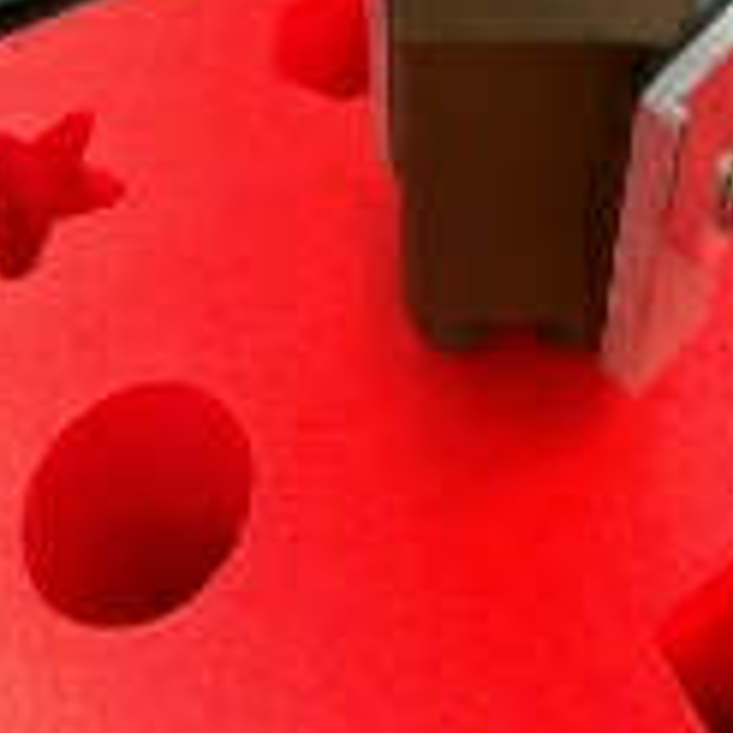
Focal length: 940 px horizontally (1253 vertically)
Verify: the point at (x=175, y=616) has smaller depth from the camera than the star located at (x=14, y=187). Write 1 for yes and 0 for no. 1
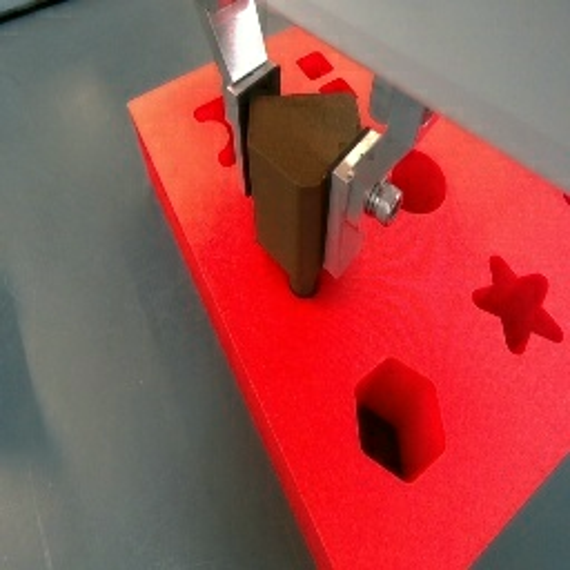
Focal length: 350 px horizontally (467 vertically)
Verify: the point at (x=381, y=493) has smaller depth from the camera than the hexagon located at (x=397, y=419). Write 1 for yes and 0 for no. 1
